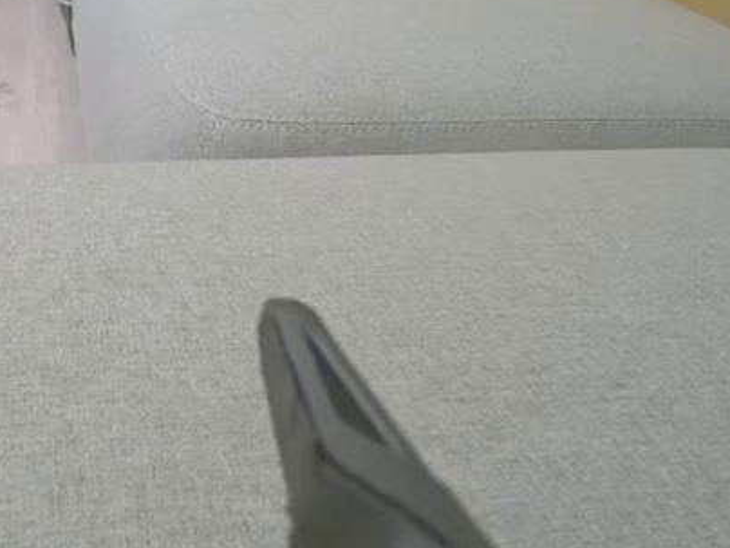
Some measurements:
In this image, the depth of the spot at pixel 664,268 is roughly 14 in.
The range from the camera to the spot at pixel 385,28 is 29 in.
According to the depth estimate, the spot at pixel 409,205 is 16 in from the camera.
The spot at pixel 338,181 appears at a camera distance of 17 in.
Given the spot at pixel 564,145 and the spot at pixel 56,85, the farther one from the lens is the spot at pixel 56,85.
